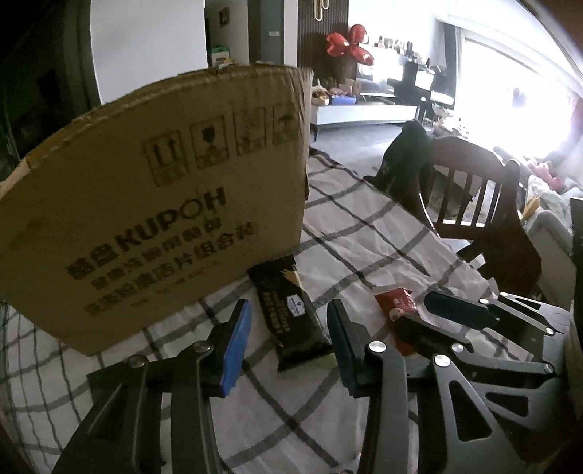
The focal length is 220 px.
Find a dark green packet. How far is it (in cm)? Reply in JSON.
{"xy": [292, 321], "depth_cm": 14.6}
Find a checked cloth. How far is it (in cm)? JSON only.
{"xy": [296, 420], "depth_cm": 11.3}
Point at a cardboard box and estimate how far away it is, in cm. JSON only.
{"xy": [152, 201], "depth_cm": 9.1}
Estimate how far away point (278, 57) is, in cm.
192.6
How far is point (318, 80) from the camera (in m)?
1.87
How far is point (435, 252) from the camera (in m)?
0.20
